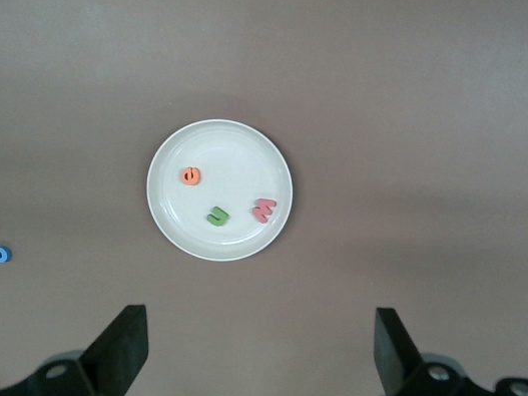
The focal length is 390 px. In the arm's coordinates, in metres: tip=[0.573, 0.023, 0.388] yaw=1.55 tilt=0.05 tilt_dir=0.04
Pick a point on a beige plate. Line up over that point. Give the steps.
Beige plate: pixel (173, 219)
Going straight down, the gripper lands at: (278, 174)
Offset right in the image ≈ -0.151 m
Offset up in the image ≈ -0.064 m
Image right, in the arm's axes = (cos(yaw), sin(yaw)) = (cos(1.55), sin(1.55)) = (0.021, 1.000)
Image up, in the arm's axes = (-sin(yaw), cos(yaw)) = (-1.000, 0.021)
Move = offset right × image right + offset up × image up = -0.151 × (0.021, 1.000) + (-0.064) × (-1.000, 0.021) = (0.061, -0.152) m
Goal = tip + move = (0.573, 0.023) + (0.061, -0.152) = (0.634, -0.129) m
Distance to move = √(0.061² + (-0.152)²) = 0.164 m
Already lined up (within 0.02 m)? 0.164 ≥ 0.02, so no
